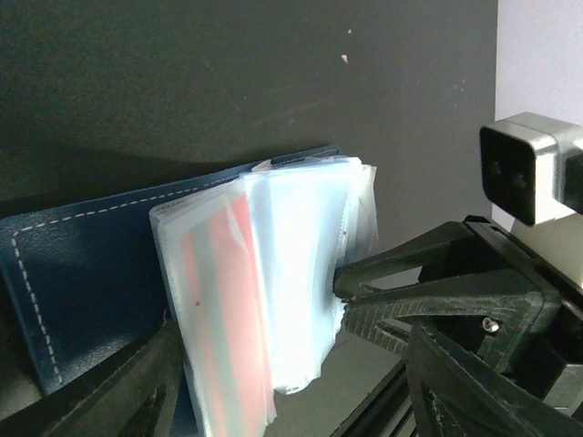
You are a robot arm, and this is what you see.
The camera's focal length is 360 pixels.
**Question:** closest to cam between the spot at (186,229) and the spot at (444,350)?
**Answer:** The spot at (444,350), I think.

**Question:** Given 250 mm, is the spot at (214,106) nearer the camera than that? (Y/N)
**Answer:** Y

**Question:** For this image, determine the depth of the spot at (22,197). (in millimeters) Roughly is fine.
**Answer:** It's 88 mm away.

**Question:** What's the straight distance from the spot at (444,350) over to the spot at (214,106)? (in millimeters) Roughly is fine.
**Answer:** I'd say 110 mm.

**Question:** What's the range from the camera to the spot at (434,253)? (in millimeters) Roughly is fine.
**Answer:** Its depth is about 189 mm.

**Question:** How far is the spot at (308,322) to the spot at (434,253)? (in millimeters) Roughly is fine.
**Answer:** My estimate is 79 mm.

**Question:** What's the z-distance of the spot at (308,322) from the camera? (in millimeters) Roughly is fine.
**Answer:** It's about 163 mm away.

